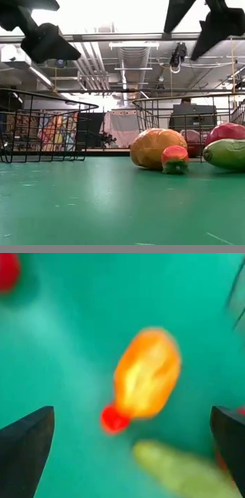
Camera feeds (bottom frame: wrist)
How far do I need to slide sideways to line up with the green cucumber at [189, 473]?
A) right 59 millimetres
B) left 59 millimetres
A) right 59 millimetres

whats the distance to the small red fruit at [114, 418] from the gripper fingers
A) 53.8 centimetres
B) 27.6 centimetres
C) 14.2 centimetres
C) 14.2 centimetres

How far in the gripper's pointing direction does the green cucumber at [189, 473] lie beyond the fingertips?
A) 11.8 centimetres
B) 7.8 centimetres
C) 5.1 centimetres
B) 7.8 centimetres

